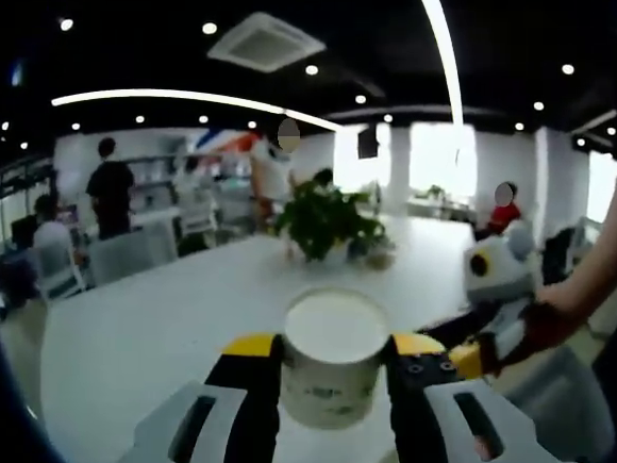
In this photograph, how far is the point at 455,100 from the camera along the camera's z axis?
8.827 ft

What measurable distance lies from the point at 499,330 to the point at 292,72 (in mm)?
4118

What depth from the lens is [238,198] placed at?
9.914 feet

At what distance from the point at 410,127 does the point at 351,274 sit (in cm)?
520.5

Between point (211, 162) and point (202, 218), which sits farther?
point (211, 162)

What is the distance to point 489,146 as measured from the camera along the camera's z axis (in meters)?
3.509

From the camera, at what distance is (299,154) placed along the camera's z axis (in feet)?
20.791

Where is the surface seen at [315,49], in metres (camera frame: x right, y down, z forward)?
(0.026, -1.896, 1.794)

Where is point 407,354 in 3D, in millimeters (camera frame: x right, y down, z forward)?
(41, 52, 79)

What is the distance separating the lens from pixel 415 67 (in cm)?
259.0

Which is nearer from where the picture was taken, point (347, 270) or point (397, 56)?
point (347, 270)

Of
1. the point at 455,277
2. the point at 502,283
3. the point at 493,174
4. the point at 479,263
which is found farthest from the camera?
the point at 493,174

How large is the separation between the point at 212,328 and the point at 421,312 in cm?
54.3

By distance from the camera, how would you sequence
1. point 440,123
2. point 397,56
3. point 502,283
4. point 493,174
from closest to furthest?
1. point 502,283
2. point 397,56
3. point 493,174
4. point 440,123

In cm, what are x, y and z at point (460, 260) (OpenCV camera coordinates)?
(67.3, 12.5, 84.0)

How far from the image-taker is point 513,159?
3185mm

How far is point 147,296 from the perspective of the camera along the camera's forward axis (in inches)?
23.79

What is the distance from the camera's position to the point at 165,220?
234.5 centimetres

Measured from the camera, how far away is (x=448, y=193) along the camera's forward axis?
4.342 metres

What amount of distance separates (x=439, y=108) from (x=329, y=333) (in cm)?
488.3

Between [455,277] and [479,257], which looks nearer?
[479,257]

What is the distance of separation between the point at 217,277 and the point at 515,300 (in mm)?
839

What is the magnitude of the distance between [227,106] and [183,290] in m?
5.534
